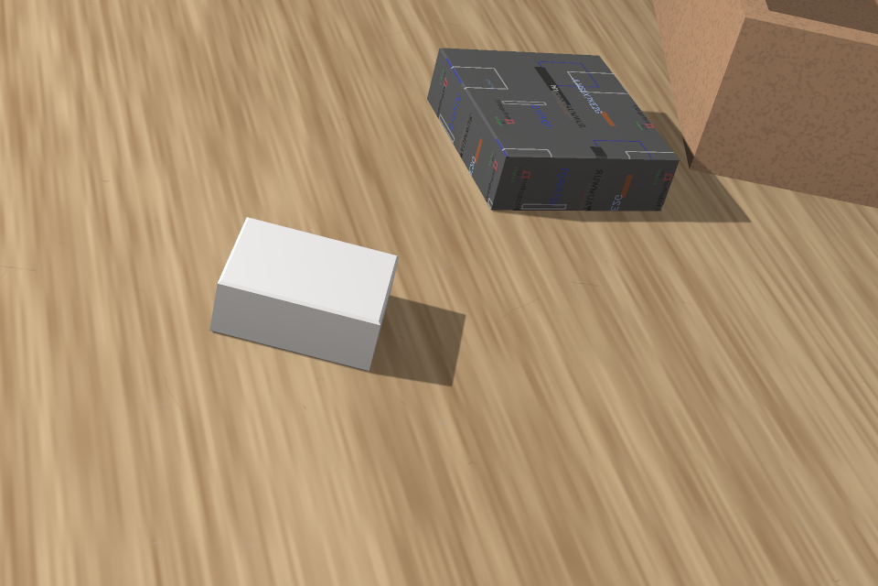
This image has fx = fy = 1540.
estimated depth of the point at 705,86: 678 mm.
measured distance the box at 550,132 to the point at 491,127: 25 mm.
more distant: the block at 304,294 or the box at 550,132: The box.
more distant of the point at 526,329 / the point at 586,83: The point at 586,83.
the point at 661,248 depth (from camera): 619 mm.
measured distance the block at 304,294 to the point at 761,38: 249 mm.
the point at 365,226 distance to camera: 585 mm.
